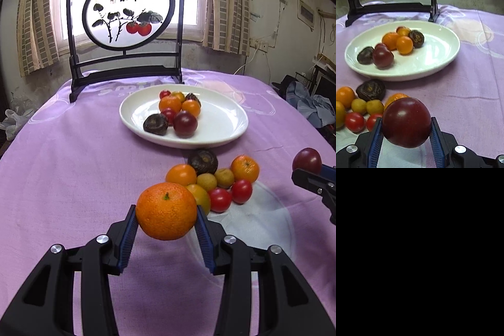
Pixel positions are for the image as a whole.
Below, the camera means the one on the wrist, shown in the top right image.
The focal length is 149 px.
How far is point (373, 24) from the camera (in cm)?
48.7
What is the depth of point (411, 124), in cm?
9.5
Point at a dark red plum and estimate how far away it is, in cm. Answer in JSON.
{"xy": [406, 122], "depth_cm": 9.5}
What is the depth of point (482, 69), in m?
0.270
